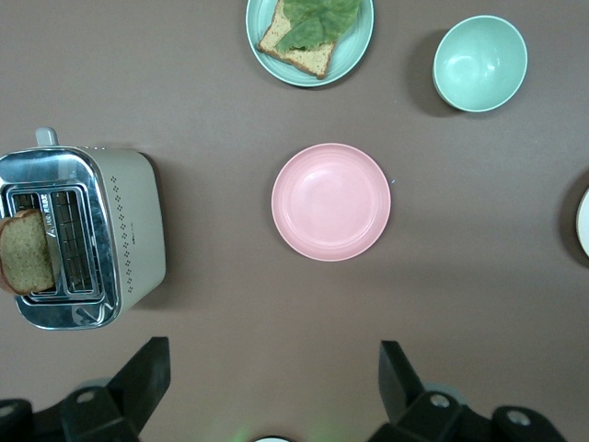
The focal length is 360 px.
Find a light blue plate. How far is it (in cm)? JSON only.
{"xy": [352, 45], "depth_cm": 56.5}
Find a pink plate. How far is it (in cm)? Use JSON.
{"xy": [329, 193], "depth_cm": 61.7}
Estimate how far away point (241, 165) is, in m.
0.618
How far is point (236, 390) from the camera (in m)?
0.688
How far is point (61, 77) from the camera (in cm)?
60.5
